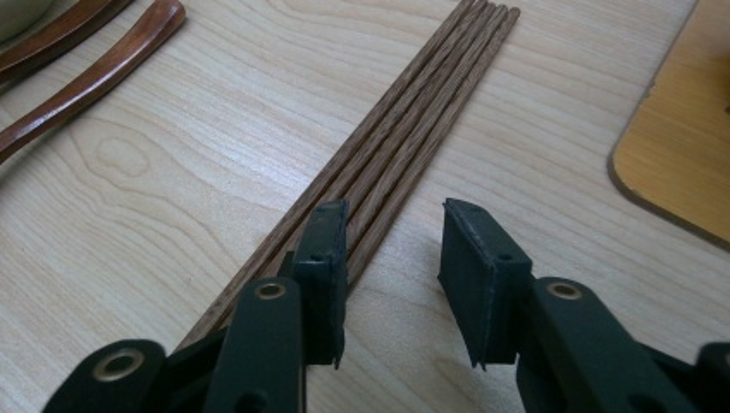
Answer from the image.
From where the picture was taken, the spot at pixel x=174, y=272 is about 4.8 inches away.
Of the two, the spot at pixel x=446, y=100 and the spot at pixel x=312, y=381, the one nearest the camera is the spot at pixel x=312, y=381.
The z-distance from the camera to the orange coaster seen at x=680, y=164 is 4.8 inches.
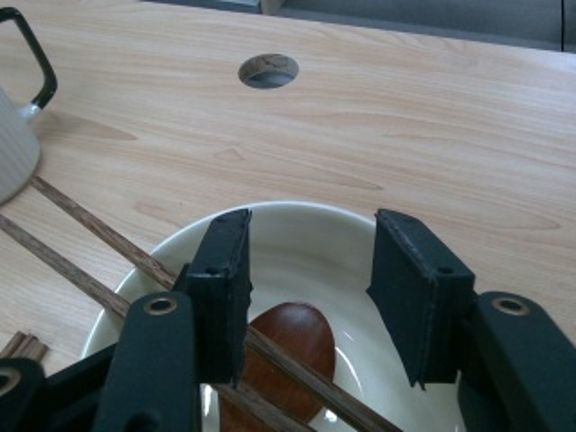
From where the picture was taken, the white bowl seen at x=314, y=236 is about 6.1 inches away.
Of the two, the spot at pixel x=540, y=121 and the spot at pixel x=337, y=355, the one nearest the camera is the spot at pixel x=337, y=355.
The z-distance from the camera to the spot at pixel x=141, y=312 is 2.6 inches.
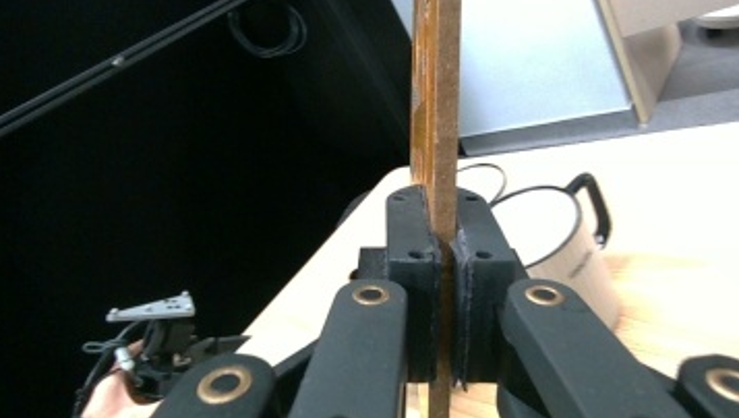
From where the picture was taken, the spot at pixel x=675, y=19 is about 48.9 inches away.
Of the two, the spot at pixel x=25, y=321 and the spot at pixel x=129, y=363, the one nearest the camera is the spot at pixel x=129, y=363.
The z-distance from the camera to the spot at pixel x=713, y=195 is 13.8 inches.
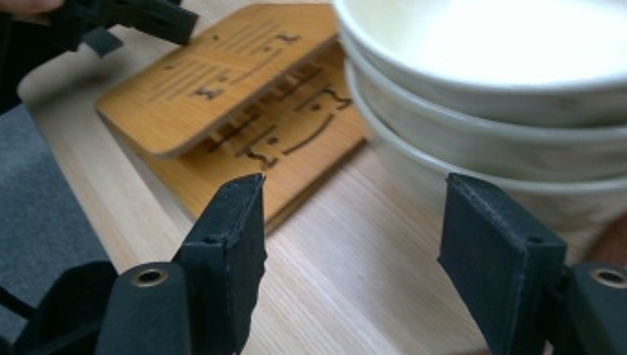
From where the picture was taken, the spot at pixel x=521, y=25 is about 6.2 inches away.
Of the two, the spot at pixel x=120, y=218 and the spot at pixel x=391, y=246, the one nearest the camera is the spot at pixel x=391, y=246.
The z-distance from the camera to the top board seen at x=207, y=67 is 9.4 inches.
